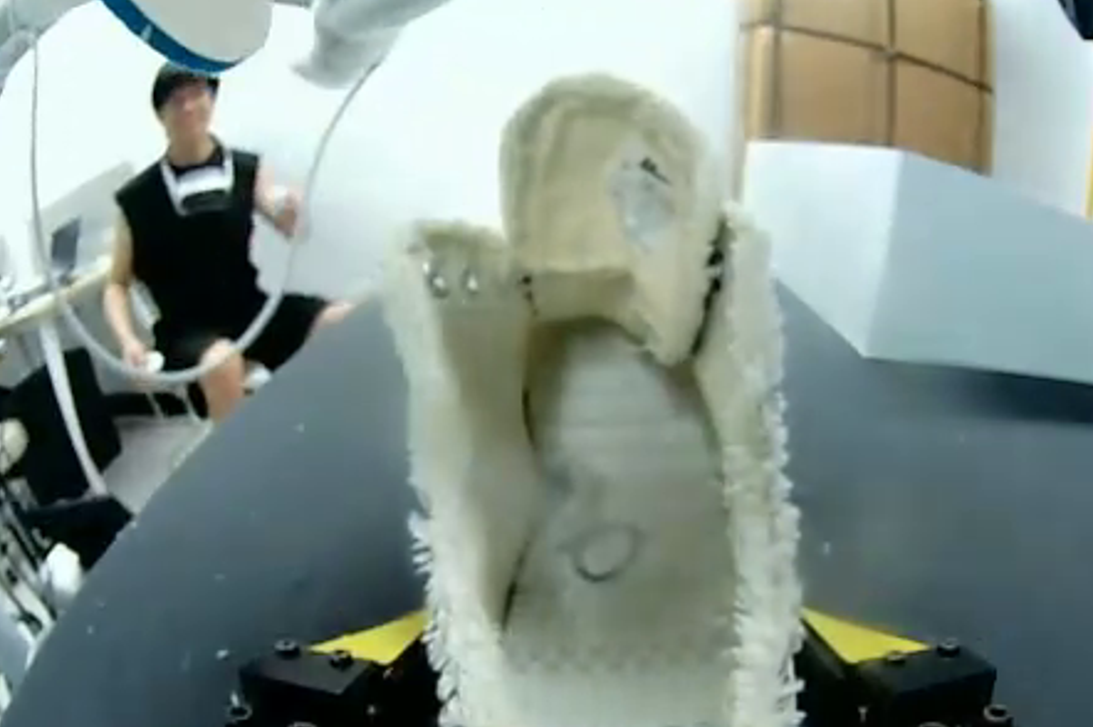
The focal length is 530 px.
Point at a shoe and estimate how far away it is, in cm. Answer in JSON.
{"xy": [607, 527], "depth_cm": 15.0}
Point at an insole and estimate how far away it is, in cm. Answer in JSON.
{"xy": [624, 604], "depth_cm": 13.0}
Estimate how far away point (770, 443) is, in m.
0.097
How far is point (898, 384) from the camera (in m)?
0.294
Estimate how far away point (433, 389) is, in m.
0.107
